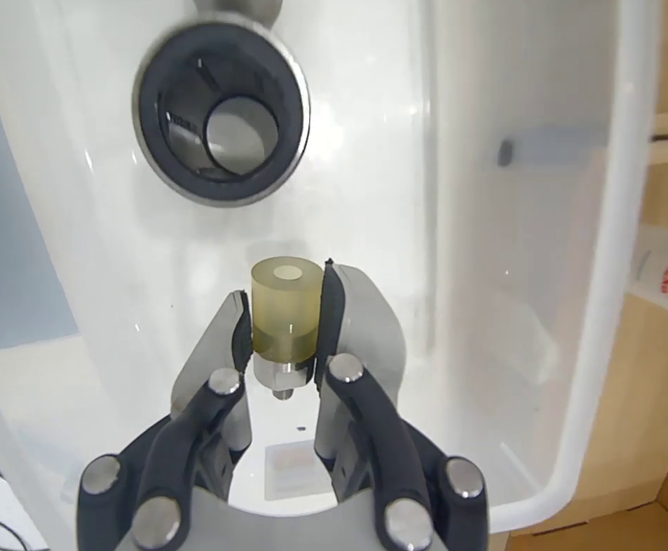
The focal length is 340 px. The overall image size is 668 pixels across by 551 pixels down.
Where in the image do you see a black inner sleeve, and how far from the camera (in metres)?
(221, 113), 0.153 metres

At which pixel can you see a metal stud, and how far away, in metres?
[286,319], 0.109 metres

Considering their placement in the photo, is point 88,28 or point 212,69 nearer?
point 212,69

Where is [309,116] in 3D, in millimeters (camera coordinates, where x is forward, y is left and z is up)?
(97, 8, 46)

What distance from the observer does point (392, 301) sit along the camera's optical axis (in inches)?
7.78

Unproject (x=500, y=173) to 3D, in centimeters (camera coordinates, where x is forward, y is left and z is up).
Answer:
(14.4, -6.8, 4.2)

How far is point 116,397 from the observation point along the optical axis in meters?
0.193

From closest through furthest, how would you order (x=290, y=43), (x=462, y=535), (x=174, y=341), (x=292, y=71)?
1. (x=462, y=535)
2. (x=292, y=71)
3. (x=290, y=43)
4. (x=174, y=341)

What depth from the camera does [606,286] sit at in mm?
107

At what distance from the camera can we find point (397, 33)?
155 mm

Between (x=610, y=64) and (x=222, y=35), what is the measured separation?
4.21 inches

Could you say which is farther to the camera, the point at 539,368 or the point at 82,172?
the point at 82,172

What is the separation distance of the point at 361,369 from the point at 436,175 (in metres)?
0.126

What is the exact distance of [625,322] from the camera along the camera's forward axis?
0.226 metres

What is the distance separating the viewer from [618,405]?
9.90 inches

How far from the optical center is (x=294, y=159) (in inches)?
3.97

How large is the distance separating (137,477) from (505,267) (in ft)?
0.491

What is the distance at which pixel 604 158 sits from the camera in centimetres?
9.8

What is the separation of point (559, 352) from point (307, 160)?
133 millimetres

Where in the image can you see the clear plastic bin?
(602, 231)
